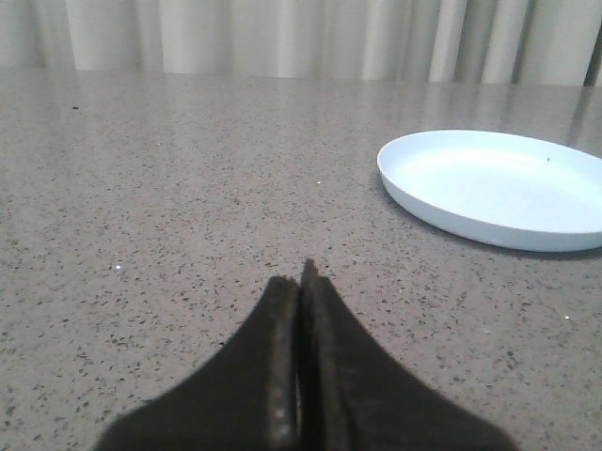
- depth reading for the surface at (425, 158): 0.407 m
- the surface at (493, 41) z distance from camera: 0.709 m
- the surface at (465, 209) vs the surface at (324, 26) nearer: the surface at (465, 209)
